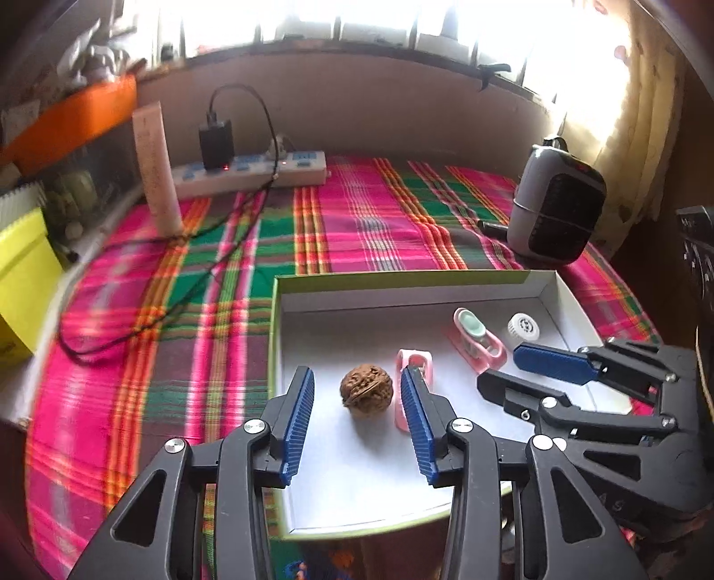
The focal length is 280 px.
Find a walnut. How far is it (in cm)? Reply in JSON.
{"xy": [365, 387], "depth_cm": 13.6}
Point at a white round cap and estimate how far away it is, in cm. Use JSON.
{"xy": [521, 329], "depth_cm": 17.7}
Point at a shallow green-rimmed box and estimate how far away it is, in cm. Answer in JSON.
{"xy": [358, 482], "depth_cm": 12.3}
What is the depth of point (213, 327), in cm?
18.0
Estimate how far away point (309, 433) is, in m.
0.138
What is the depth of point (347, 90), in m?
0.377
